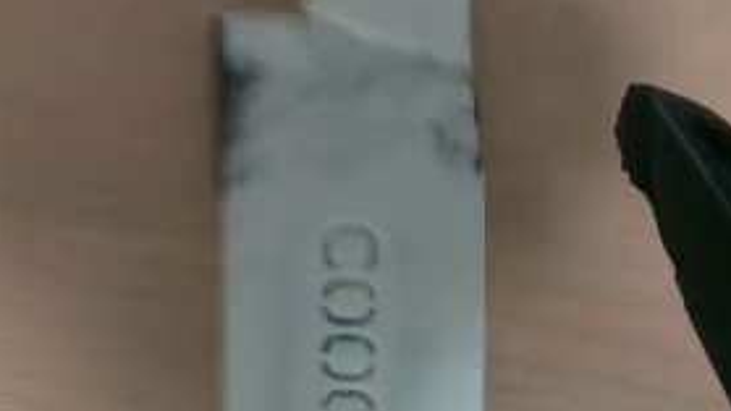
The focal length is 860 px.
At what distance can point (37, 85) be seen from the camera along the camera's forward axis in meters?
0.145

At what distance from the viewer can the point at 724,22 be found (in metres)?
0.164

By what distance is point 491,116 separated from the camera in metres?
0.157

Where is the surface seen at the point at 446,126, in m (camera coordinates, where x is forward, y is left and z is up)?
(0.151, -0.014, 0.014)

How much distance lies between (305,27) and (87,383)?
7.2 cm

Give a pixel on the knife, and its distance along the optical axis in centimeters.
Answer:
(355, 260), 14.8 centimeters

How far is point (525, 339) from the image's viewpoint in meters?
0.156

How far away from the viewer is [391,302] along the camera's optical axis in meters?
0.149

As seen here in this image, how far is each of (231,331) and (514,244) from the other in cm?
5.2

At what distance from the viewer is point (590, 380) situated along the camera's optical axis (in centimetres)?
15.8

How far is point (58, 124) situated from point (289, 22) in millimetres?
45

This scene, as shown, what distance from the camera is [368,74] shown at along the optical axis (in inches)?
5.88

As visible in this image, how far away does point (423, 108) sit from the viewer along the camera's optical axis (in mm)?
151

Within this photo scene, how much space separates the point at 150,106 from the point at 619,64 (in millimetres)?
84

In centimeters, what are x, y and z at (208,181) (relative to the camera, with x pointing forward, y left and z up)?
(15.0, 2.8, 0.4)
